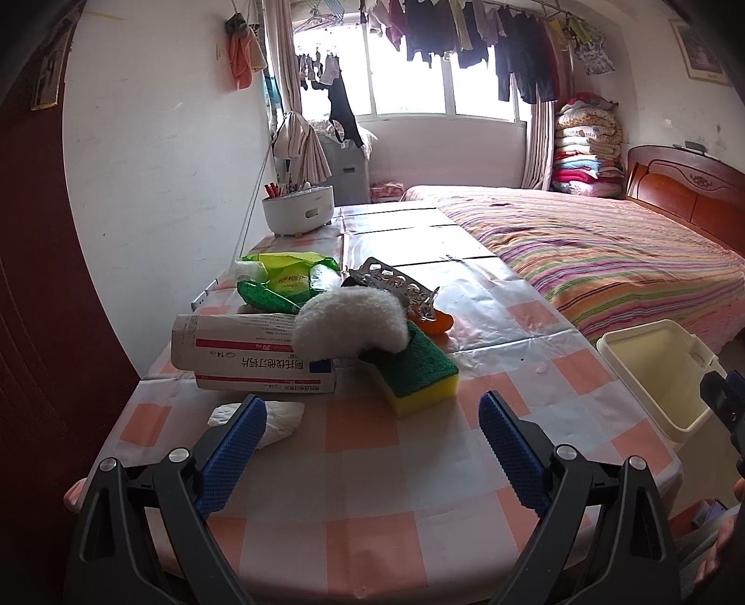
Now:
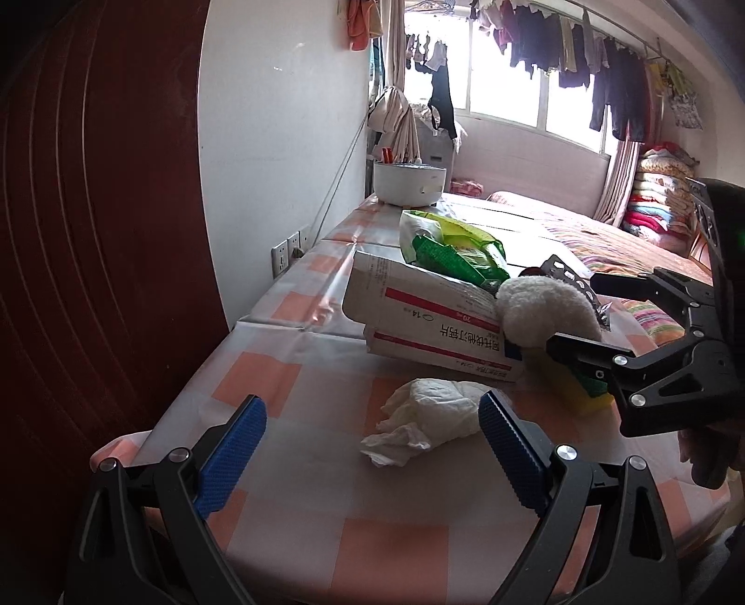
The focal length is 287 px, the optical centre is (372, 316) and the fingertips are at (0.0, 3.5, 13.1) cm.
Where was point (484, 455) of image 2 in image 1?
[281, 462]
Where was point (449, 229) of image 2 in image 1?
[281, 262]
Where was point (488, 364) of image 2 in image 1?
[293, 382]
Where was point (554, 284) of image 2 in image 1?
[343, 294]
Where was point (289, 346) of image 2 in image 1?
[167, 393]
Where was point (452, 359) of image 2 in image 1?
[260, 384]
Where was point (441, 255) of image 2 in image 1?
[254, 294]
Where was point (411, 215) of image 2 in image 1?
[239, 262]
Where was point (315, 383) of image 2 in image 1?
[177, 419]
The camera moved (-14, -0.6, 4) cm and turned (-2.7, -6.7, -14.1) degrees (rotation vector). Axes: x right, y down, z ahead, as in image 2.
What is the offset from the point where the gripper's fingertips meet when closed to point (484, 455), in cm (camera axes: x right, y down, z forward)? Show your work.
Same point in image 1: (281, 462)
Lens distortion: too large to triangulate
Depth ≈ 15.9 cm
Right of the camera ≈ 7.2 cm
Down from the camera ≈ 9.0 cm
From the fingertips = (right, down, depth) − fingertips = (7.2, 9.0, 15.9) − (0.0, 3.5, 13.1) = (7.2, 5.5, 2.8) cm
Would the fingertips close on that exact spot? no
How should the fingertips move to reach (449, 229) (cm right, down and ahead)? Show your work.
Same point in image 1: (281, 262)
Lens distortion: too large to triangulate
Depth ≈ 30.5 cm
Right of the camera ≈ 8.7 cm
Down from the camera ≈ -9.8 cm
From the fingertips = (right, down, depth) − fingertips = (8.7, -9.8, 30.5) − (0.0, 3.5, 13.1) = (8.7, -13.3, 17.4) cm
Would the fingertips close on that exact spot? no
